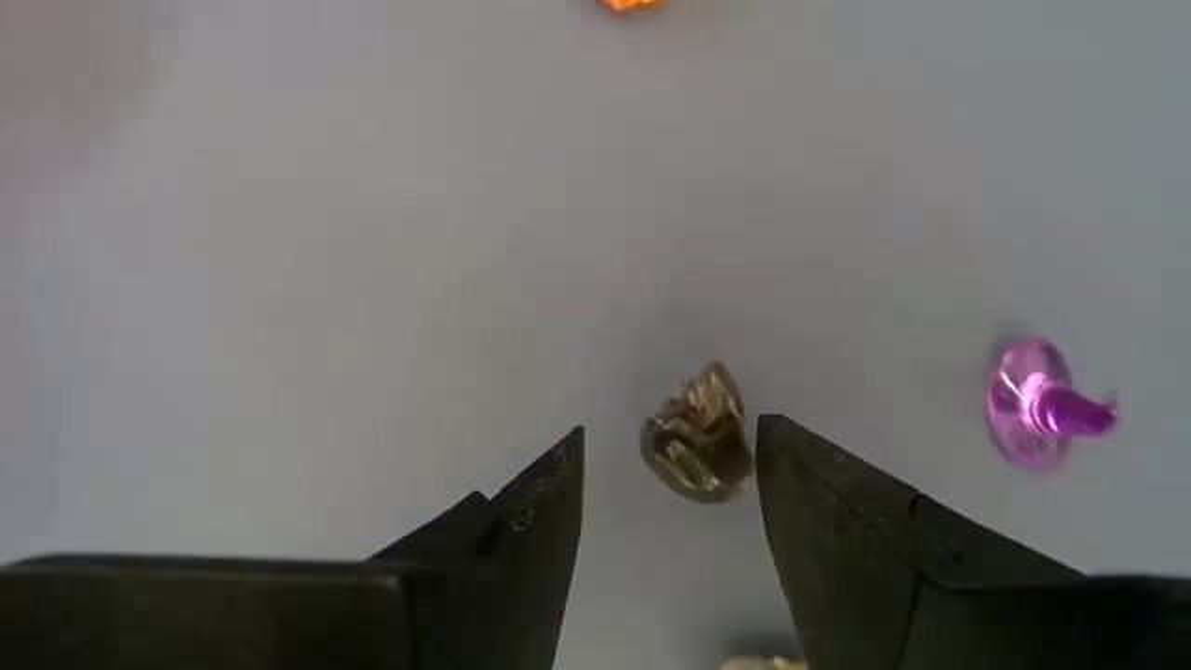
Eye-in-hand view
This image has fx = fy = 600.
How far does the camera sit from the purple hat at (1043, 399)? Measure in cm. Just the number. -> 10.8
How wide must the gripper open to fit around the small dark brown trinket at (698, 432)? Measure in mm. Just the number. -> 21
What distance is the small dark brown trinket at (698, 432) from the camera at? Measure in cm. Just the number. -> 11.2
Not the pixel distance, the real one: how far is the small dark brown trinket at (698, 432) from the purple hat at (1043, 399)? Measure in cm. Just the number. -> 6.3
